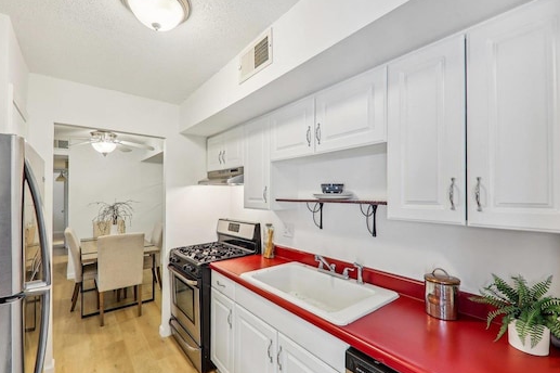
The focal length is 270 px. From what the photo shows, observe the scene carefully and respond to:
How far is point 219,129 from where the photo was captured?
8.98 ft

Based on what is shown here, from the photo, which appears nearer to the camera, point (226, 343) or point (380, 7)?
point (380, 7)

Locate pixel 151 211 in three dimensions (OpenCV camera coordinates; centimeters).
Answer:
(-282, 56, 556)

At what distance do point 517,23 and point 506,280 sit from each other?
1.05 metres

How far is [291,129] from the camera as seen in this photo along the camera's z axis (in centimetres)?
195

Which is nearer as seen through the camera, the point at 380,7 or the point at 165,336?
the point at 380,7

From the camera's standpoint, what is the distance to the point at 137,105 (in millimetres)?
2607

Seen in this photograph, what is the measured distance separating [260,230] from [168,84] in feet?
5.20

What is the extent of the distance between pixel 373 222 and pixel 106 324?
309 cm

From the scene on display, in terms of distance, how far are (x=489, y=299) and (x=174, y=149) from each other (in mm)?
2760

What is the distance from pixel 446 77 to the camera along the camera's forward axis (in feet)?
3.99

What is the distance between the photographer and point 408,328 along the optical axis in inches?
46.7

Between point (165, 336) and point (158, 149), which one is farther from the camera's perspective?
point (158, 149)

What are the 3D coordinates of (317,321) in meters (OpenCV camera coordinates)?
(0.17, 0.63, 1.23)

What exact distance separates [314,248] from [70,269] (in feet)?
14.9

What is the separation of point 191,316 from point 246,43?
7.18ft

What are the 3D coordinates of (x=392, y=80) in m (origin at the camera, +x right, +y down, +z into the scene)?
(0.55, -0.52, 1.40)

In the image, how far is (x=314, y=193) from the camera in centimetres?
211

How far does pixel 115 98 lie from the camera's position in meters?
2.49

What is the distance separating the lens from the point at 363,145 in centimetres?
153

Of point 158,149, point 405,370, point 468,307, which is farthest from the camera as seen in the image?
point 158,149

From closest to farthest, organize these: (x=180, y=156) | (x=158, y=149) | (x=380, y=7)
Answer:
(x=380, y=7)
(x=180, y=156)
(x=158, y=149)

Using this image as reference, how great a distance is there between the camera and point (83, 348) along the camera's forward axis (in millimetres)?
2366
